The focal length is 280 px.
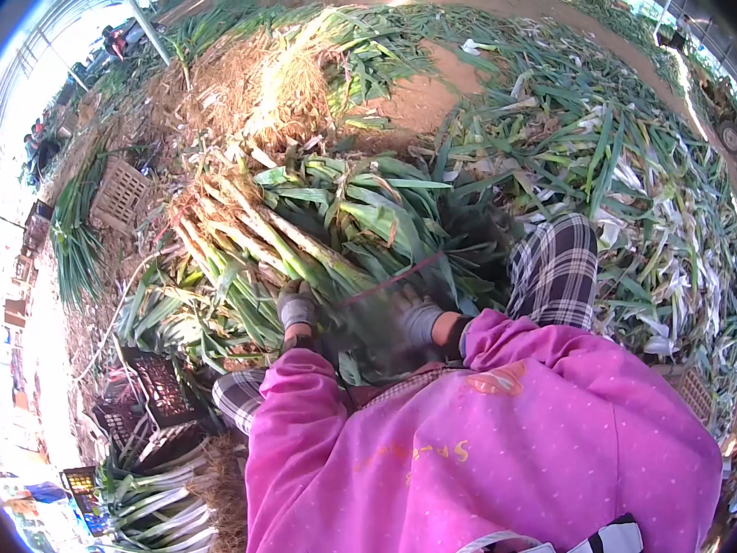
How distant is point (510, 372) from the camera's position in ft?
0.891

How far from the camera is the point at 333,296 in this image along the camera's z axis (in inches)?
26.21

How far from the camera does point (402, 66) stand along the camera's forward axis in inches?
45.37

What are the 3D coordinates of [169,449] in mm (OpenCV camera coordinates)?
(-787, 669, 750)

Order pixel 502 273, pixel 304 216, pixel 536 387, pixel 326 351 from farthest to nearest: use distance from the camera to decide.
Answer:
1. pixel 304 216
2. pixel 502 273
3. pixel 326 351
4. pixel 536 387

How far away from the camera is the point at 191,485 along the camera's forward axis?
56.1cm

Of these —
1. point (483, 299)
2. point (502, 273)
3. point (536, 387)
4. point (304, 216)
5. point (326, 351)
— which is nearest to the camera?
point (536, 387)

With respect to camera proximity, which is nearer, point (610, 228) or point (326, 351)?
point (326, 351)

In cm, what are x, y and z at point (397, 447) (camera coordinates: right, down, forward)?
(2.8, 17.2, 24.7)

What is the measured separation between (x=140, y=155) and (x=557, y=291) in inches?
85.12

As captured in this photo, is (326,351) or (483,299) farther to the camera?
(483,299)

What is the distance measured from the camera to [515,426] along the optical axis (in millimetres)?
196

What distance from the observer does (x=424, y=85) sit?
3.769 feet

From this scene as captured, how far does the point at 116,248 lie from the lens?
3.821ft

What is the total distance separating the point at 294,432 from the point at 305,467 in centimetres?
6.9

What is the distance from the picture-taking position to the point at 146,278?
2.710 ft

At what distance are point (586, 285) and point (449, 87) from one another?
49.96 inches

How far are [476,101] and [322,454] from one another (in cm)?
137.2

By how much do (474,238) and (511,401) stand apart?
26.36 inches

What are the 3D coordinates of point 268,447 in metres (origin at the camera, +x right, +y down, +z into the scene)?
(-0.129, 0.215, 0.297)

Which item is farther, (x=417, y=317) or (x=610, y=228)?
(x=610, y=228)

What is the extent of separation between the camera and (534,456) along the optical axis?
0.154m

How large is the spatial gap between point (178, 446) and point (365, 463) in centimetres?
107.3
